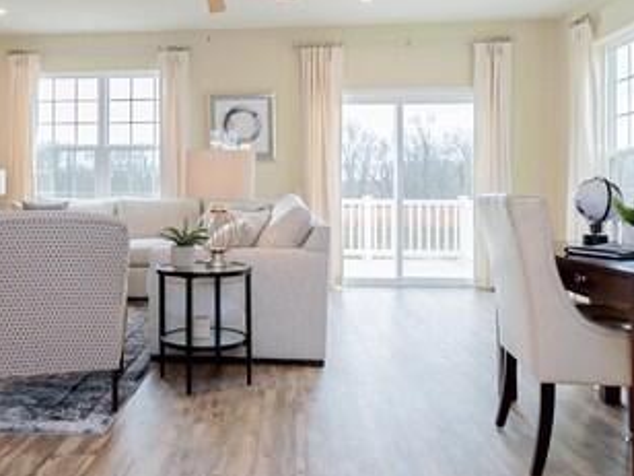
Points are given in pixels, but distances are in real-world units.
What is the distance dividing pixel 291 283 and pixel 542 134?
12.2 ft

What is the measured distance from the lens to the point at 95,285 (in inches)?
103

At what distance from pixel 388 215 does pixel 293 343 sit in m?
2.98

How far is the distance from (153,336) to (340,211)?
2.96m

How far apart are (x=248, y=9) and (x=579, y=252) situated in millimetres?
4014

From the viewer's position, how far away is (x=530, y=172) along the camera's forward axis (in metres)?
6.12

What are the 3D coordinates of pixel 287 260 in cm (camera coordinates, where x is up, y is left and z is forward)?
(-12, 18, 349)

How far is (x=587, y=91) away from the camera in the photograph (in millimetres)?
5182

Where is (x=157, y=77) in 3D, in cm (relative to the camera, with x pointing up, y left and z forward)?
(173, 172, 622)

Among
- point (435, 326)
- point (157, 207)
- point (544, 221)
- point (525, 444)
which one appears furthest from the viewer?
point (157, 207)

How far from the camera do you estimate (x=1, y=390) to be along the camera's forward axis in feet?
9.77

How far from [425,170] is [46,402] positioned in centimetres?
437

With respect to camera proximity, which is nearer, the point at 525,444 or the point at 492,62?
the point at 525,444

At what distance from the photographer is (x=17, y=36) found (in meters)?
6.14

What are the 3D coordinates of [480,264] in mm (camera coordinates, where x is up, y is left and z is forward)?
(-236, -1596, 6142)

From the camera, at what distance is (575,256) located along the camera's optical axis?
2.38 metres

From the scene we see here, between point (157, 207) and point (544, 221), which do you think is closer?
point (544, 221)

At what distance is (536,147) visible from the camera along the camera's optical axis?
19.9 feet

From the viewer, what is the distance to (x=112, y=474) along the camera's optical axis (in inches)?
88.2

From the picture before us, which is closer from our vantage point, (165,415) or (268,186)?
(165,415)

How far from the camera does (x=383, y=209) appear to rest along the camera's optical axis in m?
6.27

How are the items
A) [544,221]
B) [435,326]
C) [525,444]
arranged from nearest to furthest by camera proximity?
[544,221]
[525,444]
[435,326]

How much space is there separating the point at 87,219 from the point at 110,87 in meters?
4.30
